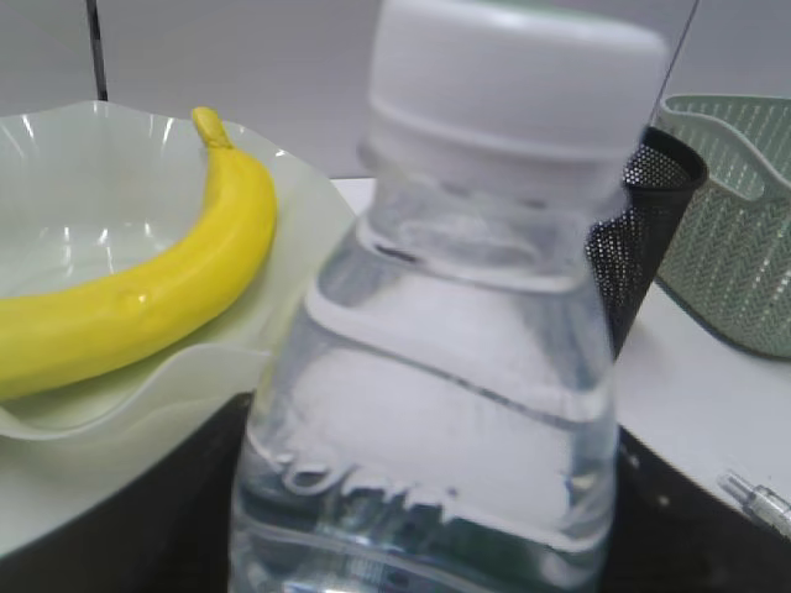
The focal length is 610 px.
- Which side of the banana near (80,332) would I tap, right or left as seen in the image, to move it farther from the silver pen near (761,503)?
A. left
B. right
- B
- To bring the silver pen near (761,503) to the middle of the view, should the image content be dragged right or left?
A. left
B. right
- A
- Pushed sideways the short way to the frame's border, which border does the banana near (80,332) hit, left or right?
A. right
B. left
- B
